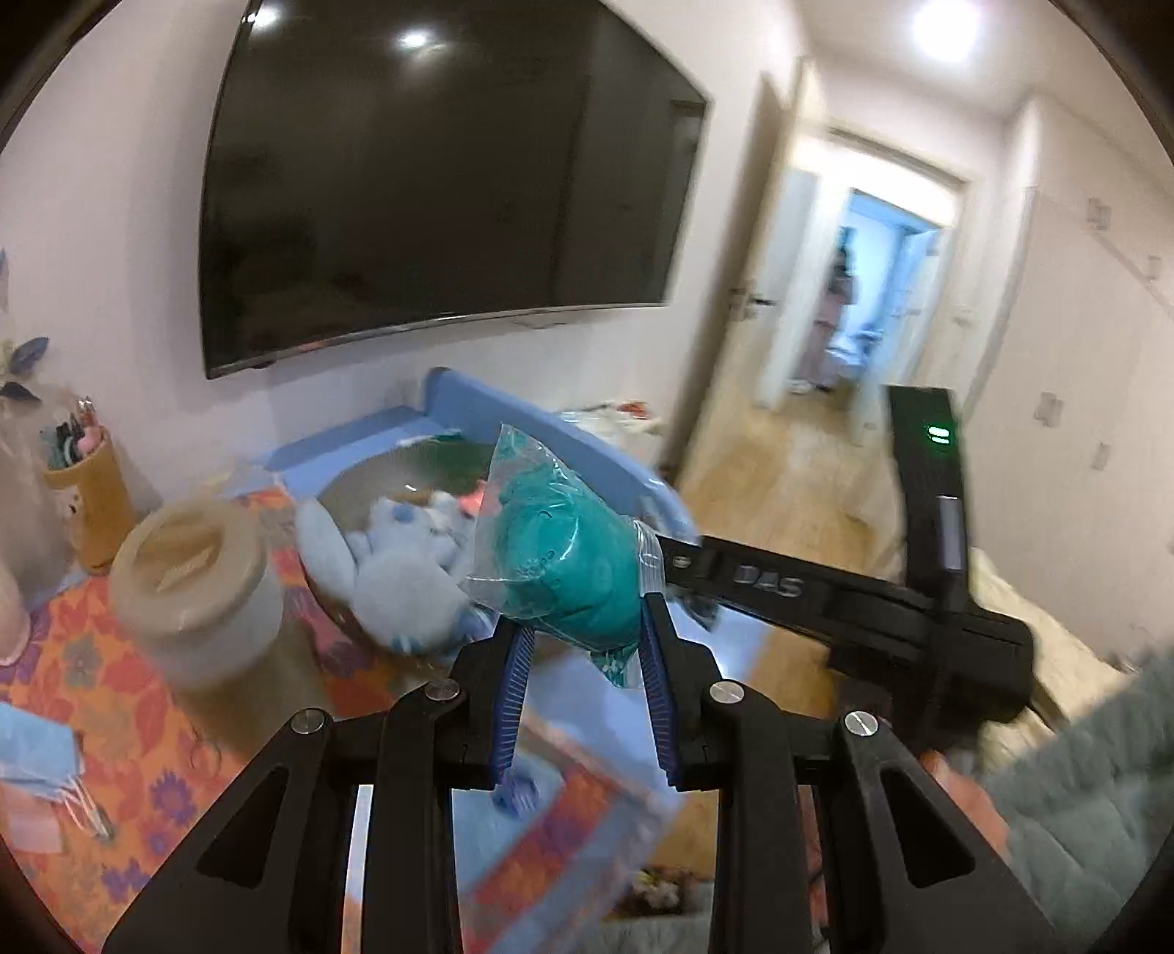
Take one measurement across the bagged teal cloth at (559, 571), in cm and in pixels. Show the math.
Real size ≈ 3.3 cm
Opposite edges: (530, 622), (602, 500)
Apparent size = √((602 - 530)² + (622 - 500)²) = 142 px
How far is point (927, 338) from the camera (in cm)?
170.0
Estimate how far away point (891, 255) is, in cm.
365.8
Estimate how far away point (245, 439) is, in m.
0.444
